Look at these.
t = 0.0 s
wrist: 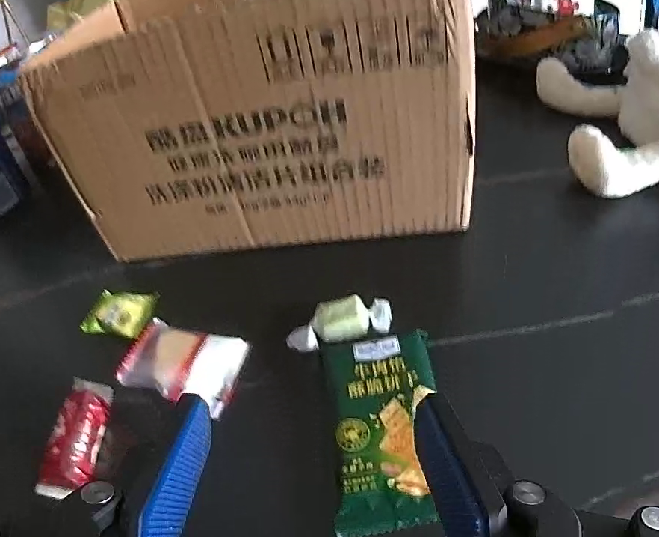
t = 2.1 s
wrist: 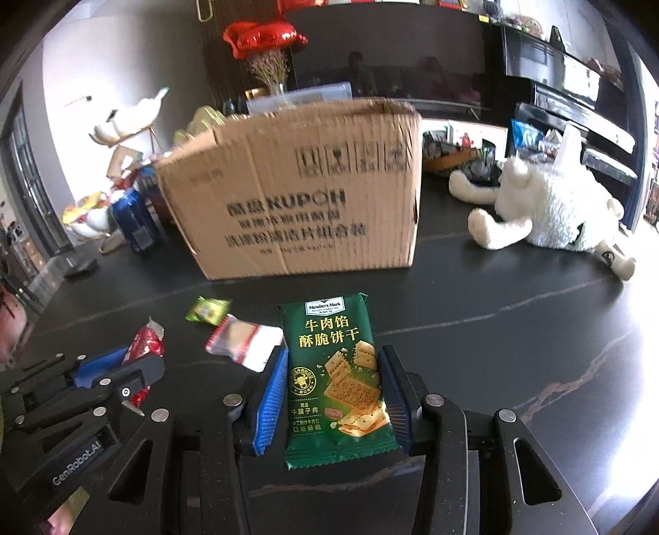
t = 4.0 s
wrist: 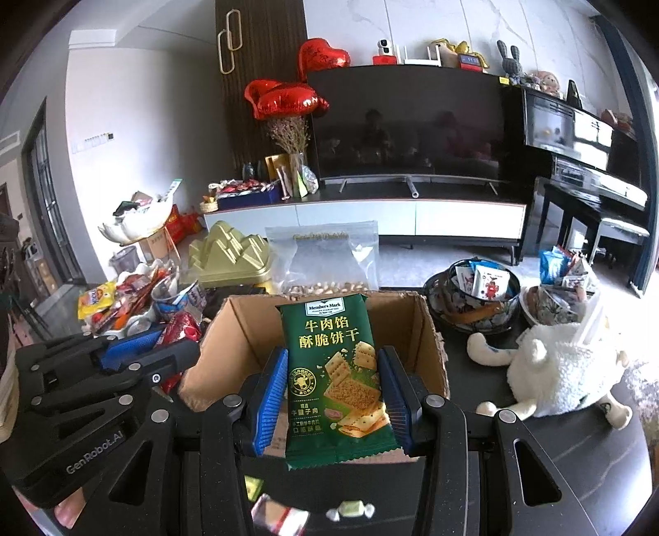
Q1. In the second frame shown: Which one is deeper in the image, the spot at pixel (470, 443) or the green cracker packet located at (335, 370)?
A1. The more distant is the green cracker packet located at (335, 370).

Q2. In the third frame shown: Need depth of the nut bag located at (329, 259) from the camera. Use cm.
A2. 45.0 cm, roughly.

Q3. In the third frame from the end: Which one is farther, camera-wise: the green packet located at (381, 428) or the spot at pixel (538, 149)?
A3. The spot at pixel (538, 149) lies farther out.

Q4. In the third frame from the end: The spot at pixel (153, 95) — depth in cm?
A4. Approximately 20.1 cm.

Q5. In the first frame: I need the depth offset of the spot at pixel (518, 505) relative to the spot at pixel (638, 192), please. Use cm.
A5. Depth difference is -20.0 cm.

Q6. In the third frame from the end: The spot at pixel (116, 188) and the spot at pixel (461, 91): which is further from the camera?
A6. The spot at pixel (116, 188) is further away.

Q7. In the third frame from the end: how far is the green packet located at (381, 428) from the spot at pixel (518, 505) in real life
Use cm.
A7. Looks like 11.4 cm.

